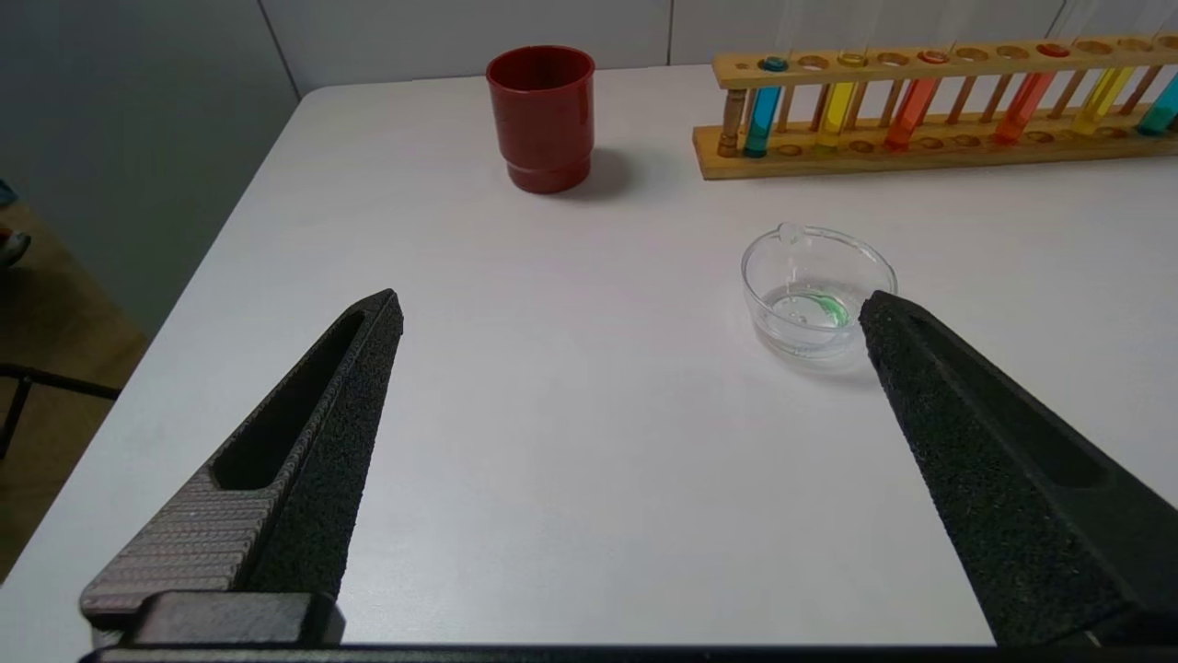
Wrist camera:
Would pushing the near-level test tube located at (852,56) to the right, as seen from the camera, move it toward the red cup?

no

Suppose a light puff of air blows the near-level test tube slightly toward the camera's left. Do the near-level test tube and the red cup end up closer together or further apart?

closer together

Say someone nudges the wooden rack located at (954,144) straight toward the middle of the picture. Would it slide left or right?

left

